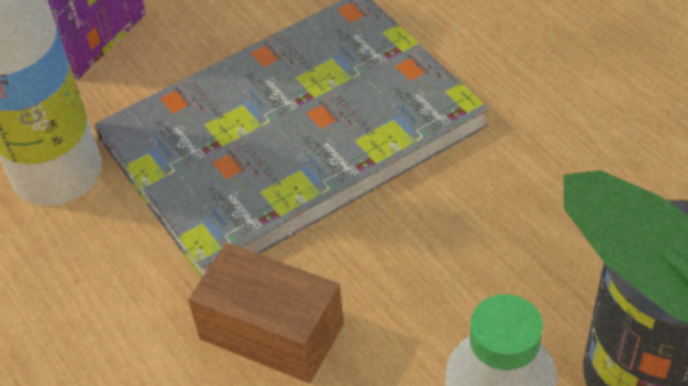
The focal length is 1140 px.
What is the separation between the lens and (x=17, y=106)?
25.65 inches

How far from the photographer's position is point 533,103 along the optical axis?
75.1cm

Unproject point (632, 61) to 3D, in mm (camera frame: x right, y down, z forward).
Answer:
(191, -87, 770)

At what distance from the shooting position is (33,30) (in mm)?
625

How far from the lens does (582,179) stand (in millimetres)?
264

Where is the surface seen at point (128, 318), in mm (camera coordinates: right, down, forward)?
(-126, 73, 662)

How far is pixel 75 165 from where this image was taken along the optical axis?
70.6cm

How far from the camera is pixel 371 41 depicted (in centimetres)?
77.4

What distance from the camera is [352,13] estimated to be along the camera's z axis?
793 mm

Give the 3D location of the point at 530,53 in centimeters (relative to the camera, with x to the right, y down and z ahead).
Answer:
(12.5, -9.3, 78.0)

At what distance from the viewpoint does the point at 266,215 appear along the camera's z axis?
684 mm

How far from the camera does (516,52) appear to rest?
78.2 cm
